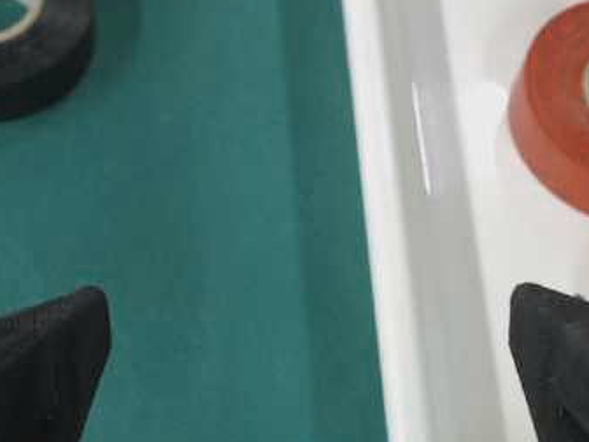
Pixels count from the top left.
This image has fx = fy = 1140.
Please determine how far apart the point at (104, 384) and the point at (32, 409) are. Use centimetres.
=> Roughly 17.4 cm.
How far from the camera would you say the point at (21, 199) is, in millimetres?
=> Roughly 324 mm.
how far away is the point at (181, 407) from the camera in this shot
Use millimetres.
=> Roughly 298 mm.
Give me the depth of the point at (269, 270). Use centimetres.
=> Roughly 32.1 cm.
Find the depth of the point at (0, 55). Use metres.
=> Roughly 0.327 m.
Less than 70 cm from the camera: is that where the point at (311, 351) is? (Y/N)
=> Y.
